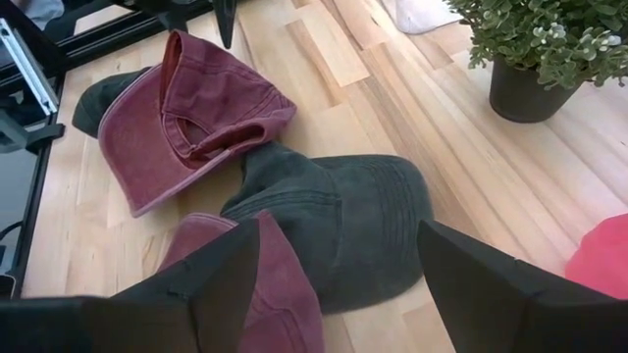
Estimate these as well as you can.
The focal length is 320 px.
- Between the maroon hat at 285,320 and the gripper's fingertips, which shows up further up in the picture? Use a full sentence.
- In the picture, the gripper's fingertips appear further up.
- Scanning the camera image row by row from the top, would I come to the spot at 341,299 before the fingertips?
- No.
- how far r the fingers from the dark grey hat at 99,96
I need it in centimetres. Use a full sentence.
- The gap between the jaw tips and the dark grey hat at 99,96 is about 41.9 centimeters.
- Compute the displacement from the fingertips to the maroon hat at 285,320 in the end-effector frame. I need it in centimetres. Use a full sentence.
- Measured from the fingertips in the gripper frame, the maroon hat at 285,320 lies 3.1 centimeters to the left, 12.4 centimeters down and 8.6 centimeters forward.
